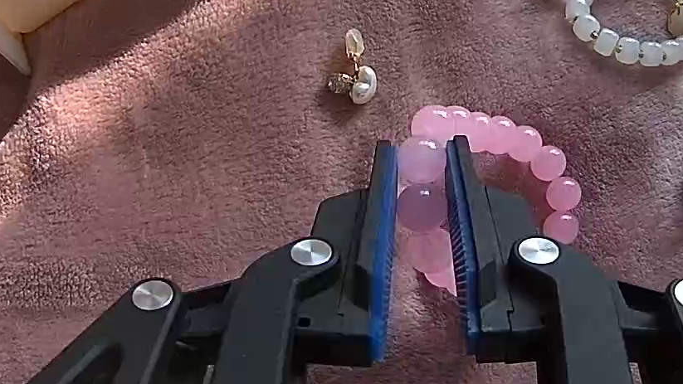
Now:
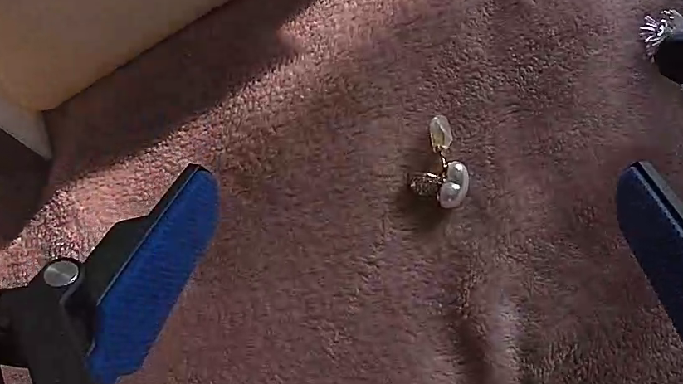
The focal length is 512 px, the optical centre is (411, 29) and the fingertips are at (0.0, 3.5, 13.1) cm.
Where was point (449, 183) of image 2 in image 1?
[359, 83]
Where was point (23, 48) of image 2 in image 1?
out of view
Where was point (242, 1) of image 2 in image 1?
out of view
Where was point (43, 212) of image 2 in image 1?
[25, 117]
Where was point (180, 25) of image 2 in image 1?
out of view
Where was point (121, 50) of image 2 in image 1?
out of view
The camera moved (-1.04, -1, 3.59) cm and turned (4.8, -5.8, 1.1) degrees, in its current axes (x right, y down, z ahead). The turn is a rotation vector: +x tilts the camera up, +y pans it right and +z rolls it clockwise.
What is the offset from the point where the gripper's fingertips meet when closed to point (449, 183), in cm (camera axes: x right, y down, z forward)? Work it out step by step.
Match in image 1: (359, 83)
Lens distortion: too large to triangulate
Depth by eye ≈ 14.1 cm
Right of the camera ≈ 1.1 cm
Down from the camera ≈ 4.4 cm
Offset = (right, down, depth) - fingertips = (1.1, 4.4, 14.1) - (0.0, 3.5, 13.1) = (1.1, 0.9, 1.0) cm
Between the fingers? maybe
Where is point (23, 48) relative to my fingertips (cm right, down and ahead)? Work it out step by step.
Match in image 1: out of view, so can't triangulate
Depth by eye ≈ 12.6 cm
Right of the camera ≈ -12.1 cm
Down from the camera ≈ 0.6 cm
Offset = (right, down, depth) - fingertips = (-12.1, 0.6, 12.6) - (0.0, 3.5, 13.1) = (-12.1, -2.9, -0.5) cm
Between the fingers? no
